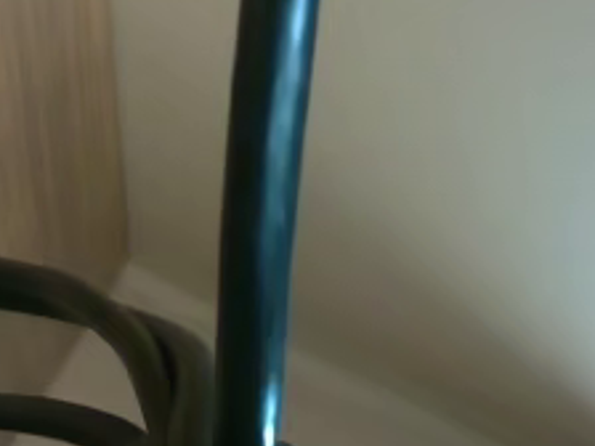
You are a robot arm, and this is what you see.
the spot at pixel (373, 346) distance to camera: 97 cm
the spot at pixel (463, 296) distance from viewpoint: 81 cm
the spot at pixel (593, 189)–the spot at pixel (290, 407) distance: 49 cm
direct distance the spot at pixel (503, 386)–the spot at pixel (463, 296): 16 cm
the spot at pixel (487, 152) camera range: 64 cm
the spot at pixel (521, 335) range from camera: 83 cm
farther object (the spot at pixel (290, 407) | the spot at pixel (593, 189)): the spot at pixel (290, 407)
